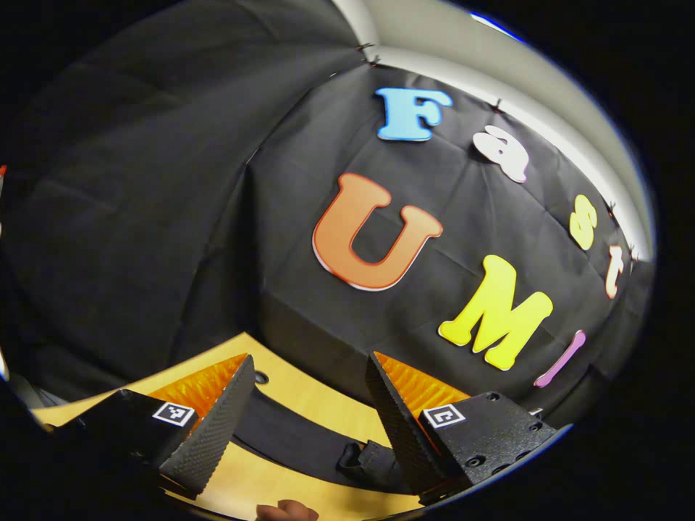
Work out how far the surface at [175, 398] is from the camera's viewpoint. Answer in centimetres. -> The surface at [175, 398] sits about 6.4 cm away.
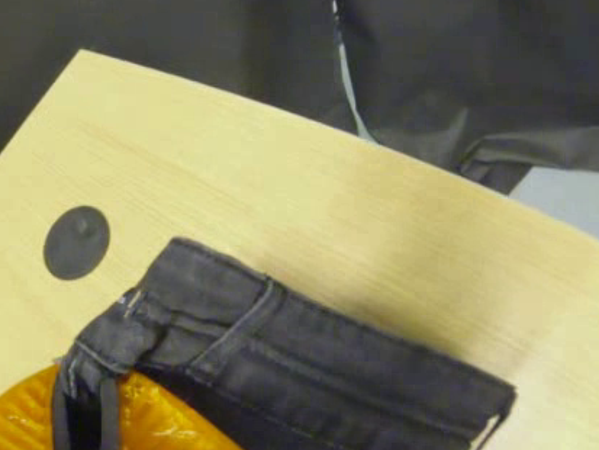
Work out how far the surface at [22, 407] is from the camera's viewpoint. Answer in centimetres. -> The surface at [22, 407] sits about 9.7 cm away.
